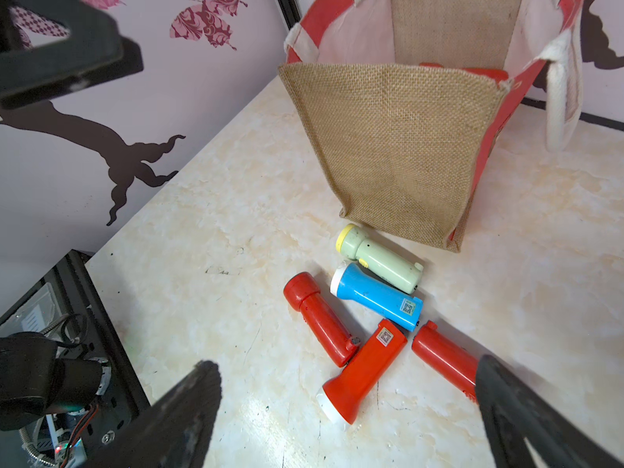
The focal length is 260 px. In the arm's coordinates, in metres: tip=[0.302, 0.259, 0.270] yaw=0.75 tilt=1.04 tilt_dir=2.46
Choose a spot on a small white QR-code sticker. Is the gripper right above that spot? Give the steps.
Small white QR-code sticker: at (384, 337)
Where the gripper would land: (400, 393)
Error right in the picture ≈ -0.010 m
Error up in the picture ≈ 0.053 m
Picture right, in the arm's axes = (cos(yaw), sin(yaw)) = (cos(0.75), sin(0.75)) = (0.732, 0.682)
Picture up, in the arm's axes = (-sin(yaw), cos(yaw)) = (-0.682, 0.732)
Move = error right · picture right + error up · picture up = -0.010 · (0.732, 0.682) + 0.053 · (-0.682, 0.732) = (-0.043, 0.032) m
New position = tip + move = (0.302, 0.259) + (-0.043, 0.032) = (0.259, 0.291) m
Distance to move = √((-0.043)² + 0.032²) = 0.054 m
Lined up (within 0.02 m)? 0.054 ≥ 0.02, so no
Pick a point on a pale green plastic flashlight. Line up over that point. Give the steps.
Pale green plastic flashlight: at (358, 247)
Where the gripper would land: (400, 393)
Error right in the picture ≈ -0.038 m
Error up in the picture ≈ 0.161 m
Picture right, in the arm's axes = (cos(yaw), sin(yaw)) = (cos(0.75), sin(0.75)) = (0.732, 0.682)
Picture up, in the arm's axes = (-sin(yaw), cos(yaw)) = (-0.682, 0.732)
Move = error right · picture right + error up · picture up = -0.038 · (0.732, 0.682) + 0.161 · (-0.682, 0.732) = (-0.138, 0.092) m
New position = tip + move = (0.302, 0.259) + (-0.138, 0.092) = (0.164, 0.351) m
Distance to move = √((-0.138)² + 0.092²) = 0.166 m
Lined up already (within 0.02 m)? 0.166 ≥ 0.02, so no
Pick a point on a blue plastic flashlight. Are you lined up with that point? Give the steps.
Blue plastic flashlight: at (353, 285)
Where the gripper would land: (400, 393)
Error right in the picture ≈ -0.045 m
Error up in the picture ≈ 0.112 m
Picture right, in the arm's axes = (cos(yaw), sin(yaw)) = (cos(0.75), sin(0.75)) = (0.732, 0.682)
Picture up, in the arm's axes = (-sin(yaw), cos(yaw)) = (-0.682, 0.732)
Move = error right · picture right + error up · picture up = -0.045 · (0.732, 0.682) + 0.112 · (-0.682, 0.732) = (-0.109, 0.051) m
New position = tip + move = (0.302, 0.259) + (-0.109, 0.051) = (0.193, 0.310) m
Distance to move = √((-0.109)² + 0.051²) = 0.120 m
Lined up (within 0.02 m)? 0.120 ≥ 0.02, so no
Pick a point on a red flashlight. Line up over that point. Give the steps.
Red flashlight: at (303, 296)
Where the gripper would land: (400, 393)
Error right in the picture ≈ -0.113 m
Error up in the picture ≈ 0.103 m
Picture right, in the arm's axes = (cos(yaw), sin(yaw)) = (cos(0.75), sin(0.75)) = (0.732, 0.682)
Picture up, in the arm's axes = (-sin(yaw), cos(yaw)) = (-0.682, 0.732)
Move = error right · picture right + error up · picture up = -0.113 · (0.732, 0.682) + 0.103 · (-0.682, 0.732) = (-0.153, -0.002) m
New position = tip + move = (0.302, 0.259) + (-0.153, -0.002) = (0.149, 0.257) m
Distance to move = √((-0.153)² + (-0.002)²) = 0.153 m
Lined up already (within 0.02 m)? 0.153 ≥ 0.02, so no
